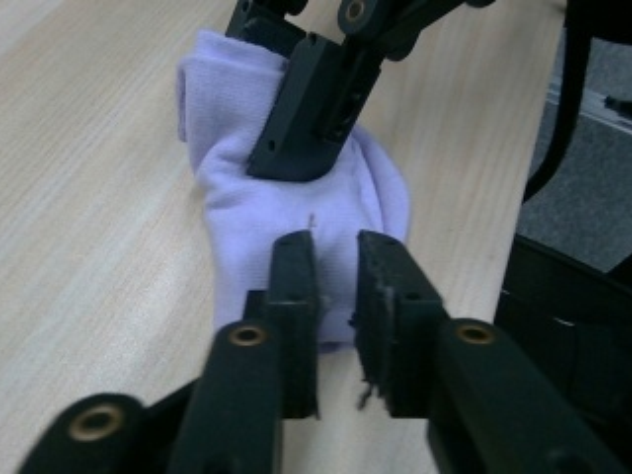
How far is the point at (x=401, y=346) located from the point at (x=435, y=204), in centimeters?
9.0 cm

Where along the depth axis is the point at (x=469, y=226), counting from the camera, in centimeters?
15.1 cm

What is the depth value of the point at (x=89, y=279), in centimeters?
12.0 cm

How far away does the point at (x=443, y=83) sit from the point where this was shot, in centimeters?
18.0 cm

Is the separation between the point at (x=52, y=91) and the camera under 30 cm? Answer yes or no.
Yes

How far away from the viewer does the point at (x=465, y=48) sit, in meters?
0.192 m

